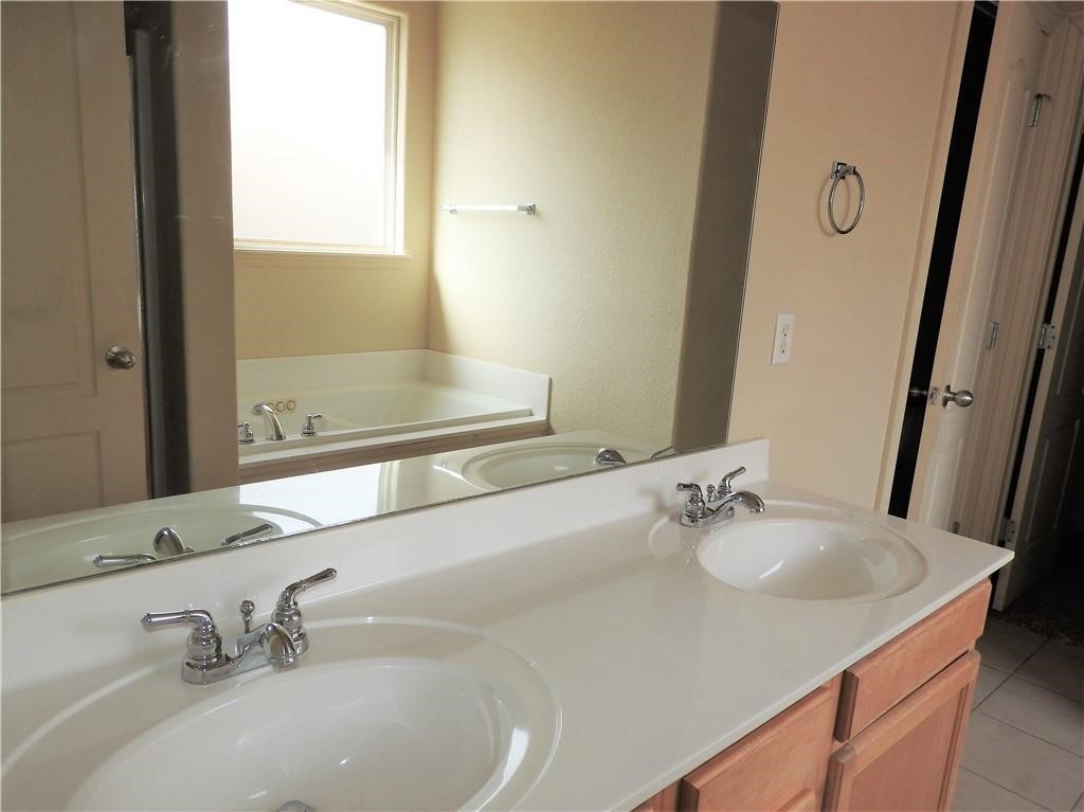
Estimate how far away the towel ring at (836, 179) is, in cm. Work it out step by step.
Edges: (851, 164), (840, 235)
Physical size ~ 16.7 cm
Size in the image = sqrt((851 - 840)**2 + (235 - 164)**2) = 72 px
Focal length ~ 750 px
Depth = focal length * physical size / size in the image = 750 * 16.7 / 72 = 174.0 cm
